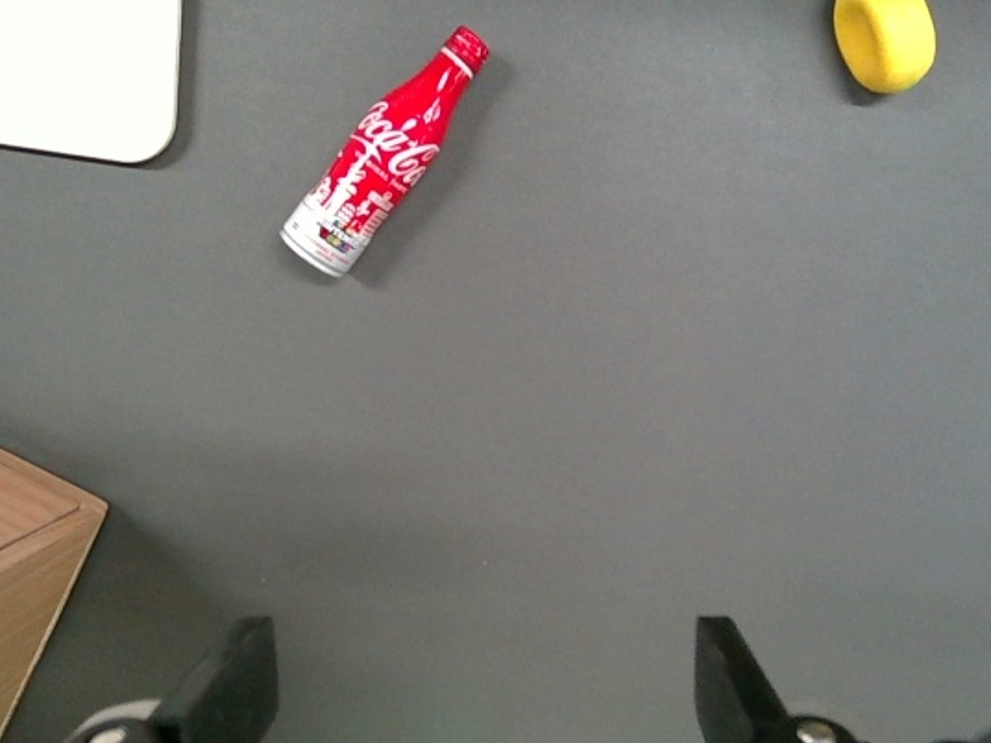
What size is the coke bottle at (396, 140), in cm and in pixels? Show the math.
True size ≈ 19.4 cm
Opposite edges: (307, 261), (476, 33)
Apparent size = sqrt((476 - 307)^2 + (261 - 33)^2) = 284 px
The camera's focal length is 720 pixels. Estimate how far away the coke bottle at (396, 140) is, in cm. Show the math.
Depth = focal length * true size / apparent size = 720 * 19.4 / 284 = 49.2 cm
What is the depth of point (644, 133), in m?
0.518
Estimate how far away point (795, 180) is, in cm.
52.4
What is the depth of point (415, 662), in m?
0.591
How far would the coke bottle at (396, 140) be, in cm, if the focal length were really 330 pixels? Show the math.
Depth = focal length * true size / apparent size = 330 * 19.4 / 284 = 22.5 cm
